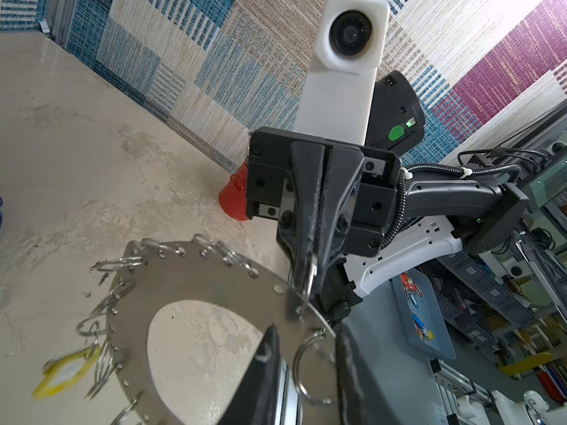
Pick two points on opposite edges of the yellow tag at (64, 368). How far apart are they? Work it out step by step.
Real span ~ 3.1 cm
Edge pixels: (59, 357), (72, 385)
Span in pixels = sqrt((72 - 59)**2 + (385 - 357)**2) = 31 px
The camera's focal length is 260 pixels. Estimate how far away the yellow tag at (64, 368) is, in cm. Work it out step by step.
Depth = focal length * real span / span in pixels = 260 * 3.1 / 31 = 26.0 cm
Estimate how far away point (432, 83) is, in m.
0.593
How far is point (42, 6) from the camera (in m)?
0.550
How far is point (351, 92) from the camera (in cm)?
15.2
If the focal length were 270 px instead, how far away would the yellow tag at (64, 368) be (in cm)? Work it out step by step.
Depth = focal length * real span / span in pixels = 270 * 3.1 / 31 = 27.0 cm
